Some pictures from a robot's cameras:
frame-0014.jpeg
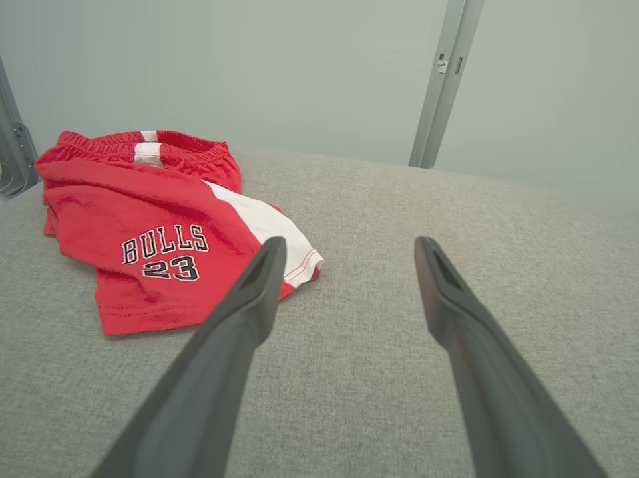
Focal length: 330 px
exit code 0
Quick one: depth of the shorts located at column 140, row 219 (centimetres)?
27.0 cm
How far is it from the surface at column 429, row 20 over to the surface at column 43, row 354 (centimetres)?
77.0 cm
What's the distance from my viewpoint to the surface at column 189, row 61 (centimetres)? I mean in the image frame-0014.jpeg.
71.4 cm
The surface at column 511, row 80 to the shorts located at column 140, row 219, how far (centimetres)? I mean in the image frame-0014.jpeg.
77.7 cm
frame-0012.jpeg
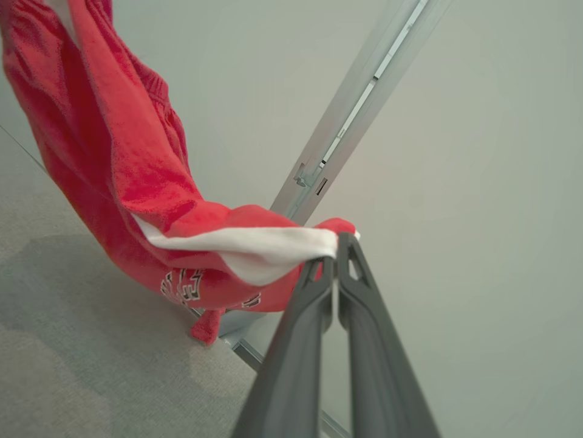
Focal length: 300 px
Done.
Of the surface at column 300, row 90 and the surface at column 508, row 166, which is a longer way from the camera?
the surface at column 300, row 90
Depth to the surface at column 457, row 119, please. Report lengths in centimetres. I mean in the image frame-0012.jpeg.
44.3 cm
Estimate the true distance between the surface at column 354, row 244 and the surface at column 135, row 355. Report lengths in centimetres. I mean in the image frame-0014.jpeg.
18.1 cm
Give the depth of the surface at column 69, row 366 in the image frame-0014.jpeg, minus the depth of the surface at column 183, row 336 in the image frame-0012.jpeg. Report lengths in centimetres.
-8.0 cm
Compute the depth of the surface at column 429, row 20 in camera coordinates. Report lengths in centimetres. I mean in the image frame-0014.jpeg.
62.1 cm
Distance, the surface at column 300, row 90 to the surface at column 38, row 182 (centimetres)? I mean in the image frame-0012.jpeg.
39.5 cm
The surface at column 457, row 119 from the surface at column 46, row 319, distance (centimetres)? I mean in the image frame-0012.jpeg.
53.7 cm
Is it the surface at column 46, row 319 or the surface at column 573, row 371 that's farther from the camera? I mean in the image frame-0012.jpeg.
the surface at column 573, row 371
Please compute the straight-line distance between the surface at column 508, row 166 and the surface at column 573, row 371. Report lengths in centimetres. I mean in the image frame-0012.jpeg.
35.7 cm
